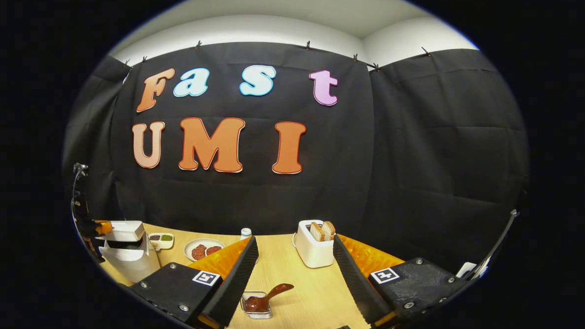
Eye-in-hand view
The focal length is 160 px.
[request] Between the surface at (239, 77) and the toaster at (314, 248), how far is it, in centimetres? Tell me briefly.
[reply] About 96.3 cm apart.
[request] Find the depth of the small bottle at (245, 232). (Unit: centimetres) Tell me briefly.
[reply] Maybe 47.9 cm.
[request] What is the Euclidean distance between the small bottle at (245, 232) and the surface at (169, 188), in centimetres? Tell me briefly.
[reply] Looks like 58.8 cm.
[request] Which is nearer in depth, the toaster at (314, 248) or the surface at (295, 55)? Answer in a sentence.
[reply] The toaster at (314, 248) is the nearer one.
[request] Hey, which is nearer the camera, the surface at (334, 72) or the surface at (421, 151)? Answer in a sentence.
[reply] Pretty sure it's the surface at (421, 151).
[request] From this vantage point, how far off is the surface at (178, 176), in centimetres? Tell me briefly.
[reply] Somewhere near 69.0 cm.
